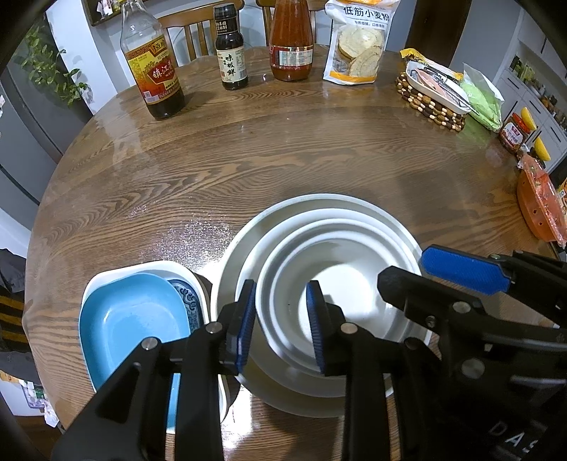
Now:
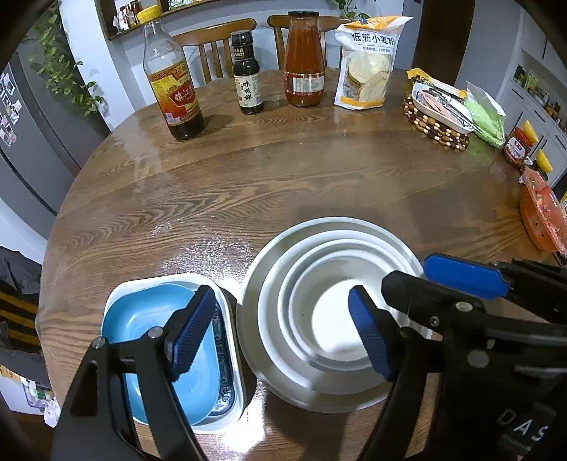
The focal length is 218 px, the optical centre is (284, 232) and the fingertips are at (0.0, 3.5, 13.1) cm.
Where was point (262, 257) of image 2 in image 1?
[239, 239]
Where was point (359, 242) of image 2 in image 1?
[352, 222]
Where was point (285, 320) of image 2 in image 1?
[265, 311]
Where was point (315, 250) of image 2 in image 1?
[301, 231]
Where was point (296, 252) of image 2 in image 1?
[279, 233]
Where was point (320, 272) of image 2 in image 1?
[307, 256]
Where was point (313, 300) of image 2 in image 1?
[300, 288]
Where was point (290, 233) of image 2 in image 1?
[271, 212]
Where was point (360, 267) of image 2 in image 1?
[354, 251]
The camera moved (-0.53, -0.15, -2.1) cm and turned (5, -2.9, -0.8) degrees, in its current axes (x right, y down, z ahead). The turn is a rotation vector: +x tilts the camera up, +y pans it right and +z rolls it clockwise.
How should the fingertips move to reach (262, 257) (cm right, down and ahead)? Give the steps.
Same point in image 1: (239, 239)
Lens distortion: small
With the camera's turn undone = (239, 239) rotated by (-5, 2.9, 0.8) degrees = (250, 257)
Disparity in x = 250 - 262 = -12 px
Pixels from centre = 250 - 284 = -34 px
Depth = (focal length · move right - pixels from centre · move ahead) / disparity = (218 · (-0.53) - (-34) · (-2.1)) / (-12) = (-115.54 - 71.4) / (-12) = -186.94 / (-12) = 15.6 cm
Right of the camera = (x - centre x) · depth / focal length = (262 - 284) · 15.6 / 218 = -1.6 cm
Down from the camera = (y - centre y) · depth / focal length = (257 - 232) · 15.6 / 218 = 1.8 cm
Offset = (right, down, depth) - fingertips = (-1.6, 1.8, 15.6) - (0.0, 3.5, 13.1) = (-1.6, -1.7, 2.5) cm
Is that point where the fingertips would close? no
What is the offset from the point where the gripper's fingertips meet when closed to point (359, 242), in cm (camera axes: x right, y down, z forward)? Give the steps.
Same point in image 1: (352, 222)
Lens distortion: small
With the camera's turn undone = (352, 222) rotated by (-5, 2.9, 0.8) degrees = (364, 242)
Disparity in x = 364 - 359 = 5 px, too small to triangulate
Depth ≈ 15.5 cm
Right of the camera ≈ 5.5 cm
Down from the camera ≈ 0.7 cm
Offset = (right, down, depth) - fingertips = (5.5, 0.7, 15.5) - (0.0, 3.5, 13.1) = (5.5, -2.8, 2.4) cm
Is that point where the fingertips would close? no
